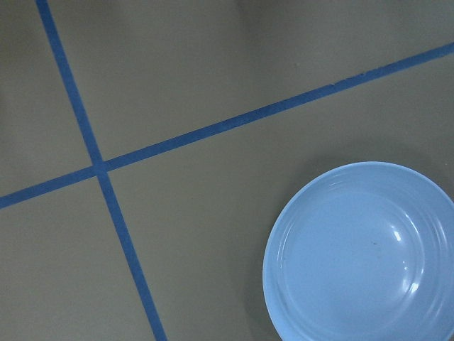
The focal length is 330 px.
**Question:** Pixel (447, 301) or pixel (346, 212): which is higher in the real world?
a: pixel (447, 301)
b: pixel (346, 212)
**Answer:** a

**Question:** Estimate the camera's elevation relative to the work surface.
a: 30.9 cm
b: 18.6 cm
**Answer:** a

